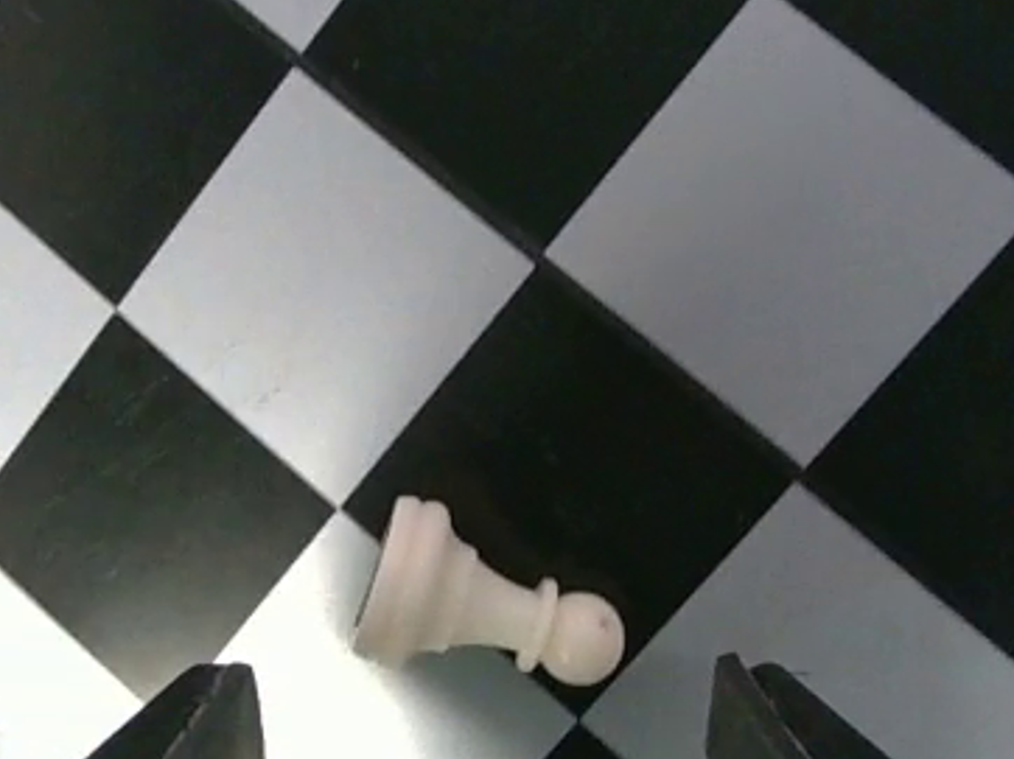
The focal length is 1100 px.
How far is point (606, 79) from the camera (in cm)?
10.3
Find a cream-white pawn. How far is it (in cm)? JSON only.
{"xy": [435, 600], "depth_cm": 10.0}
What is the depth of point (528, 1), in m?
0.104
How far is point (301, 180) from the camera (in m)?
0.110
